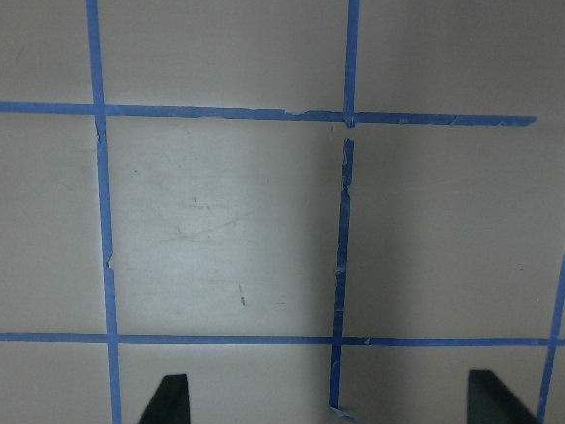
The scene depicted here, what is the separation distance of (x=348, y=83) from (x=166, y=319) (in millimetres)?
305

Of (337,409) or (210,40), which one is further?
(337,409)

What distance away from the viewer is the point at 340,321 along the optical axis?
0.49 metres

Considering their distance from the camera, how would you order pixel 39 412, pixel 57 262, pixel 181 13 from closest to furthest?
pixel 181 13 → pixel 57 262 → pixel 39 412

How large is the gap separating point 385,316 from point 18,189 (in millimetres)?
396

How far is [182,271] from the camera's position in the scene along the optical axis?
1.552 ft

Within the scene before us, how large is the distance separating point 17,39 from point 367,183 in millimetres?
356

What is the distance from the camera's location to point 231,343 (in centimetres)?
49.0

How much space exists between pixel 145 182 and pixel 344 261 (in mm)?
216

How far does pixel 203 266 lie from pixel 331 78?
227 millimetres

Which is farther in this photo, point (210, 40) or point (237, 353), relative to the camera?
point (237, 353)

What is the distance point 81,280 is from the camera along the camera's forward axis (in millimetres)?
473

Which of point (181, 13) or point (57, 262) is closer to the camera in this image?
point (181, 13)

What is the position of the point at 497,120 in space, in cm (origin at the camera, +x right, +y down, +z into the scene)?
(21.1, -9.0, 44.4)

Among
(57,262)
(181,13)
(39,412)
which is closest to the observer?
(181,13)

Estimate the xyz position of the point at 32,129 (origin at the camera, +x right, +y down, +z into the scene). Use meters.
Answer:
(-0.239, -0.080, 0.441)

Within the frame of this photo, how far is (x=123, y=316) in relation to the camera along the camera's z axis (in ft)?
1.58

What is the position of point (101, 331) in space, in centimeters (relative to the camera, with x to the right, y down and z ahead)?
(-19.2, 12.7, 48.5)

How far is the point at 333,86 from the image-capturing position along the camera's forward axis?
17.18 inches

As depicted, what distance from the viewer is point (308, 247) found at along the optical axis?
1.540 feet

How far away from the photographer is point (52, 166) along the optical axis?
1.471ft

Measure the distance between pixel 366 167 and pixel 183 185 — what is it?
0.598ft

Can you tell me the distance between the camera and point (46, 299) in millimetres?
477
